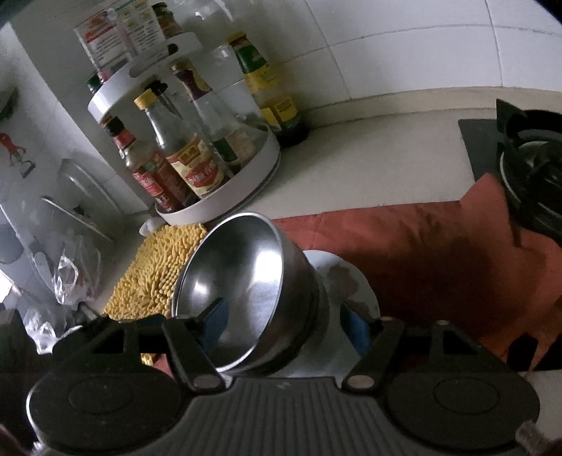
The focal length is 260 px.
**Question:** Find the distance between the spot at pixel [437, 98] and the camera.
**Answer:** 37.9 centimeters.

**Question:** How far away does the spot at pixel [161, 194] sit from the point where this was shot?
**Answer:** 43.2 centimeters.

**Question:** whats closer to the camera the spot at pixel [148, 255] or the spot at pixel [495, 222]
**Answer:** The spot at pixel [495, 222].

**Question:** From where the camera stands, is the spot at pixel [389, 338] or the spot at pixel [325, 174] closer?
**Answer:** The spot at pixel [389, 338].

